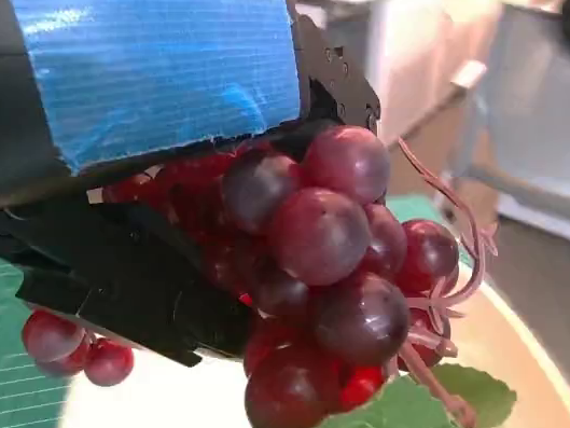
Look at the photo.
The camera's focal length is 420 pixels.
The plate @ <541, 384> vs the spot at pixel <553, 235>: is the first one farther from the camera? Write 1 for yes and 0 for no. 0
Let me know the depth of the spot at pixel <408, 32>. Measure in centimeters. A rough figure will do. 168
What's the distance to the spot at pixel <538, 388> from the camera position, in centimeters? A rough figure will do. 22
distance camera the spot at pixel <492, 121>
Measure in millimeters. 981
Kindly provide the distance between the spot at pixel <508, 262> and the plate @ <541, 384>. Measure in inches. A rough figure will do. 53
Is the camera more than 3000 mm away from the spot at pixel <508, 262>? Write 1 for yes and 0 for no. 0
